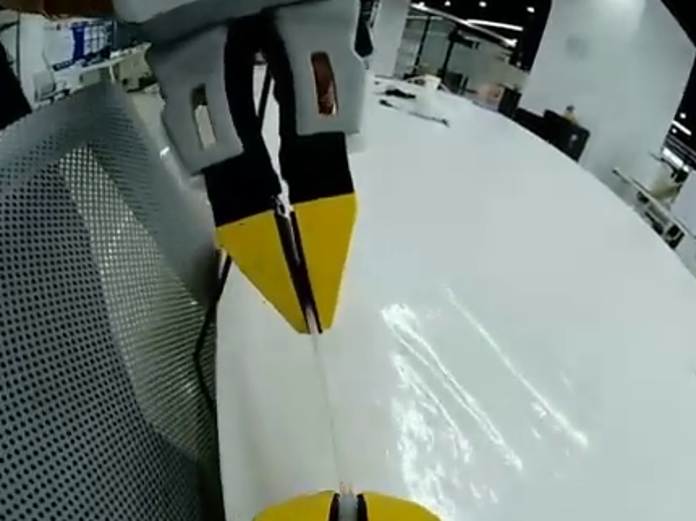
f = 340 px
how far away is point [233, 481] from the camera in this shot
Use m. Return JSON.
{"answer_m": 0.130}
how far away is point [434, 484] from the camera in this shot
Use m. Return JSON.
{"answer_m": 0.146}
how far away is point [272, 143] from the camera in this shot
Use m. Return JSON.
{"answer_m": 0.468}
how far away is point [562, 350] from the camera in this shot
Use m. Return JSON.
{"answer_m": 0.248}
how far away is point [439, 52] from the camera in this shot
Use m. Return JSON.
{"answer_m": 4.789}
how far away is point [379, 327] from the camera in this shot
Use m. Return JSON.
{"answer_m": 0.228}
